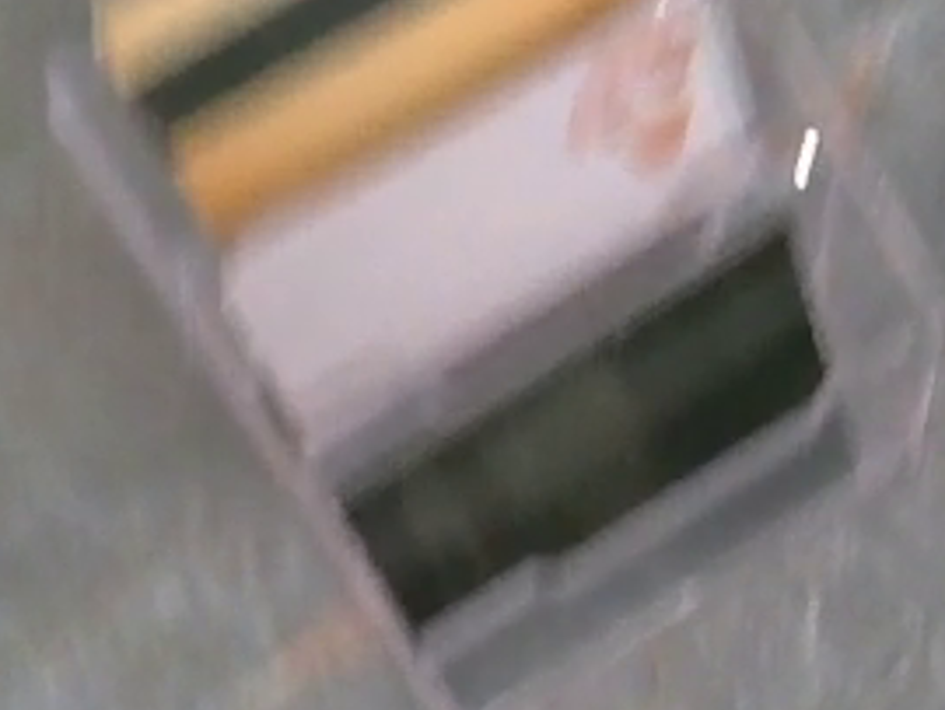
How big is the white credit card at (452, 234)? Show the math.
Actual size: about 9.3 cm
Endpoints: (252, 358), (738, 60)
Apparent size = sqrt((738 - 252)^2 + (358 - 60)^2) = 570 px
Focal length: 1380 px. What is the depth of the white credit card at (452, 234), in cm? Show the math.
Distance from the camera = focal length * actual size / apparent size = 1380 * 9.3 / 570 = 22.5 cm
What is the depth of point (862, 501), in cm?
26.0
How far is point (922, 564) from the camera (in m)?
0.26
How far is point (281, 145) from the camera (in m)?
0.21
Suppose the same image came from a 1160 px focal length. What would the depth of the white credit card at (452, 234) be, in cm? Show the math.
Distance from the camera = focal length * actual size / apparent size = 1160 * 9.3 / 570 = 18.9 cm
